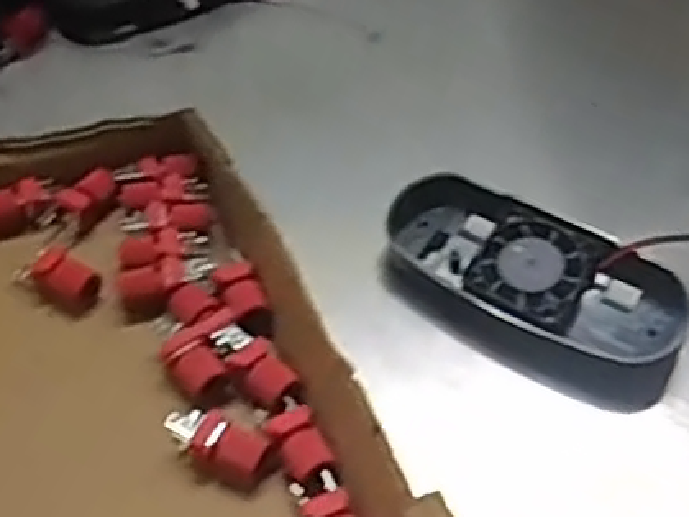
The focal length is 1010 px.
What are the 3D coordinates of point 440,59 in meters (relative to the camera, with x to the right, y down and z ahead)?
(0.050, -0.103, 0.517)

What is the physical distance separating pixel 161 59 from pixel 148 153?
11.0 cm

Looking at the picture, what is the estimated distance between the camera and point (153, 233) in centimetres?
38.2

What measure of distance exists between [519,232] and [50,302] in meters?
0.18

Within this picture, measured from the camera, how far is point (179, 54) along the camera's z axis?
504 millimetres

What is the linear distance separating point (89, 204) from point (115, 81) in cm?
12.7

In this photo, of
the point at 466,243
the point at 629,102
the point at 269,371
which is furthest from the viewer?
the point at 629,102

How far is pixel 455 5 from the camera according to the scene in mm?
528

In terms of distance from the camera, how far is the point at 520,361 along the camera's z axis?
36.6cm

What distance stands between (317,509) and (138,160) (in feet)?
0.56

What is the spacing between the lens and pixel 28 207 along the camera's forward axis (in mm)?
397

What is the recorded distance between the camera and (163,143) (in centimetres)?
40.9

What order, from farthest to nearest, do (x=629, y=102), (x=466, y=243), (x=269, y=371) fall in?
(x=629, y=102)
(x=466, y=243)
(x=269, y=371)

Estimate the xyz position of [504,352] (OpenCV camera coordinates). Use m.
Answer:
(0.058, 0.034, 0.369)

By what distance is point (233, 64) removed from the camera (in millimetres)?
504

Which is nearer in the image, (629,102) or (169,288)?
(169,288)

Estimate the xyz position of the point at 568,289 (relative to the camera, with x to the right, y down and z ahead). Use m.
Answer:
(0.080, 0.011, 0.365)

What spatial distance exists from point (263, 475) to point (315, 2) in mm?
284

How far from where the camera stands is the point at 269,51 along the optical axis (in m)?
0.51

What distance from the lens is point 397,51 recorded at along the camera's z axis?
515 mm

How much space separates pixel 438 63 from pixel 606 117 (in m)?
0.09

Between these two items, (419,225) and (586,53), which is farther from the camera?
(586,53)
